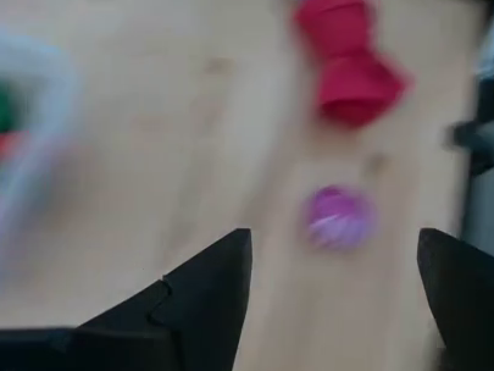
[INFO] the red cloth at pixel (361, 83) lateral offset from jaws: 0.040 metres to the right
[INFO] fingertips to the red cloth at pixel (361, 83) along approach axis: 0.260 metres
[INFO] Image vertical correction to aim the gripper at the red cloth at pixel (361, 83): up
